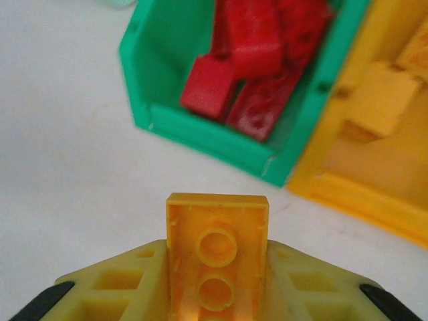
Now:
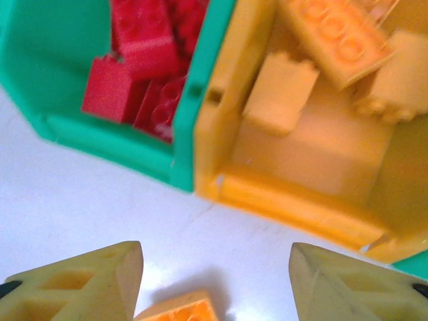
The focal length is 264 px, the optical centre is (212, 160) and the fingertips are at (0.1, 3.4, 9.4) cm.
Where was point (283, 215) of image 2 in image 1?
[377, 216]
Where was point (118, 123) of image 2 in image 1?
[214, 117]
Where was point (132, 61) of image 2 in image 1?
[239, 61]
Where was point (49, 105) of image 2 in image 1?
[154, 97]
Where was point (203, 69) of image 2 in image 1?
[333, 67]
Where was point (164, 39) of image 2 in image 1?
[272, 43]
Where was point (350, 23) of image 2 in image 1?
out of view
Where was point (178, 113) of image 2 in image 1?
[305, 105]
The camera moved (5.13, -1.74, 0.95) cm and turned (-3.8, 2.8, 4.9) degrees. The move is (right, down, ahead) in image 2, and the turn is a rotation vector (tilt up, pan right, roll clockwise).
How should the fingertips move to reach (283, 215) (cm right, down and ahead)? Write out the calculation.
Match in image 1: (377, 216)
Lens distortion: small
With the camera's turn undone = (377, 216) rotated by (3.8, -2.8, -4.9) degrees = (361, 183)
Disparity in x = 361 - 283 = 78 px
Pixels from centre = 361 - 212 = 149 px
Depth = (focal length * move right - pixels from centre * move ahead) / disparity = (264 * 5.13 - 149 * 0.95) / 78 = (1354.32 - 141.55) / 78 = 1212.77 / 78 = 15.5 cm
Right of the camera = (x - centre x) * depth / focal length = (283 - 212) * 15.5 / 264 = 4.2 cm
Down from the camera = (y - centre y) * depth / focal length = (215 - 160) * 15.5 / 264 = 3.2 cm
Offset = (right, down, depth) - fingertips = (4.2, 3.2, 15.5) - (0.1, 3.4, 9.4) = (4.1, -0.2, 6.1) cm
Would the fingertips close on that exact spot? no
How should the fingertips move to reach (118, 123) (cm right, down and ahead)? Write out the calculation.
Match in image 1: (214, 117)
Lens distortion: small
With the camera's turn undone = (214, 117) rotated by (3.8, -2.8, -4.9) degrees = (197, 99)
Disparity in x = 197 - 118 = 79 px
Pixels from centre = 197 - 212 = -15 px
Depth = (focal length * move right - pixels from centre * move ahead) / disparity = (264 * 5.13 - (-15) * 0.95) / 79 = (1354.32 - (-14.25)) / 79 = 1368.57 / 79 = 17.3 cm
Right of the camera = (x - centre x) * depth / focal length = (118 - 212) * 17.3 / 264 = -6.2 cm
Down from the camera = (y - centre y) * depth / focal length = (123 - 160) * 17.3 / 264 = -2.4 cm
Offset = (right, down, depth) - fingertips = (-6.2, -2.4, 17.3) - (0.1, 3.4, 9.4) = (-6.3, -5.8, 7.9) cm
Would the fingertips close on that exact spot? no
